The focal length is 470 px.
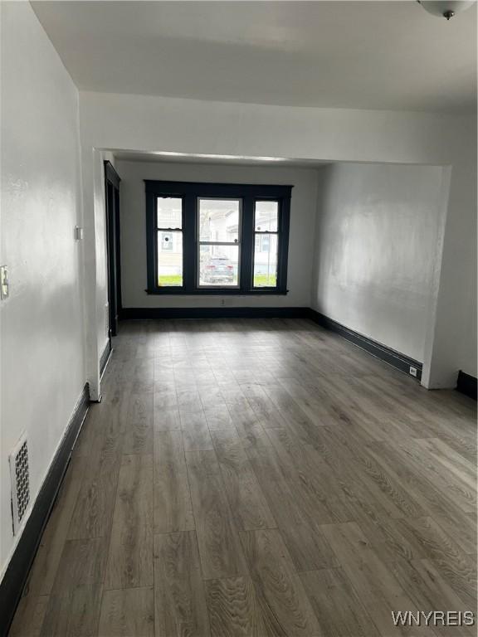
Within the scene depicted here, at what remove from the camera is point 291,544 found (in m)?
2.24

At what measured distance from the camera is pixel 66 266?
3162 millimetres

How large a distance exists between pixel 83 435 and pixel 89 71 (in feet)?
8.29

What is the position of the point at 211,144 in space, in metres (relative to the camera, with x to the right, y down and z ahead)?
(-0.23, -1.43, 3.85)

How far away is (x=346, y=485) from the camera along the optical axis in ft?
9.10

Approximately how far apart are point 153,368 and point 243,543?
2989mm

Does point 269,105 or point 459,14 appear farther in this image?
point 269,105

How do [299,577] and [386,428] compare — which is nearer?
[299,577]

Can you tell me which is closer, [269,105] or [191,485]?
[191,485]

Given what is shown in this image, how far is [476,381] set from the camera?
4309 mm

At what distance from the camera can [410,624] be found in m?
1.81

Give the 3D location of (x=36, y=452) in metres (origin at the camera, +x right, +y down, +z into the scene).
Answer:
(-1.00, 0.66, 2.31)

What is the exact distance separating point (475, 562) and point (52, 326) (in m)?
2.48

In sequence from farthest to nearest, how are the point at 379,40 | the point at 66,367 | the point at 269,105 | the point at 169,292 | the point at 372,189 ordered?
1. the point at 169,292
2. the point at 372,189
3. the point at 269,105
4. the point at 66,367
5. the point at 379,40

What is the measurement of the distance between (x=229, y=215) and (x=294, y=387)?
172 inches

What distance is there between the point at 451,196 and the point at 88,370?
3.59 metres

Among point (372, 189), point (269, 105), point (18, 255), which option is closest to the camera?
point (18, 255)

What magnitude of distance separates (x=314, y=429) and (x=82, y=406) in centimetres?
180

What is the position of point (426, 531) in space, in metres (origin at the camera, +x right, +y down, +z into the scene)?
(0.95, 1.08, 2.38)

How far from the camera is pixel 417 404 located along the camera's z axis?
164 inches

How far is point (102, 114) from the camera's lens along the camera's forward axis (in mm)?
3697

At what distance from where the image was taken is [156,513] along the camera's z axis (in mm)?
2459

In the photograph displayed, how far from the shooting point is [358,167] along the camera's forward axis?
634cm
